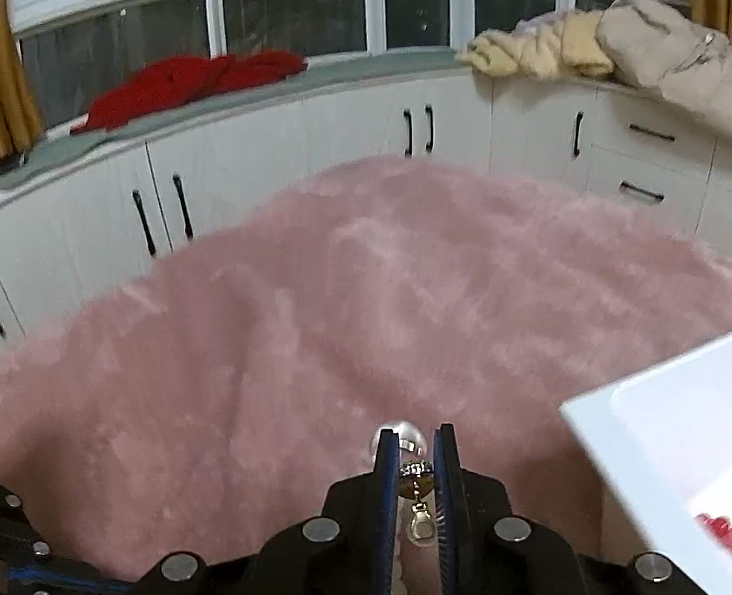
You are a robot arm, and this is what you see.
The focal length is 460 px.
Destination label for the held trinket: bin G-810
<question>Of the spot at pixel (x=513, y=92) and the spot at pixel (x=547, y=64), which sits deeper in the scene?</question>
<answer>The spot at pixel (x=513, y=92).</answer>
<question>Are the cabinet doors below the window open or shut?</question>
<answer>The cabinet doors are shut.</answer>
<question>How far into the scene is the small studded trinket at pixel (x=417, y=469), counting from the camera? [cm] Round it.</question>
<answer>12 centimetres.</answer>
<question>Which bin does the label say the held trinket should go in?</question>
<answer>Bin G-810</answer>
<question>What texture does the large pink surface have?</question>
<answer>It looks soft and fluffy, like plush fur.</answer>
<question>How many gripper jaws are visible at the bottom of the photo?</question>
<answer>There are two gripper jaws.</answer>
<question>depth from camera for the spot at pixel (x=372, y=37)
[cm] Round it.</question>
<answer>166 centimetres.</answer>
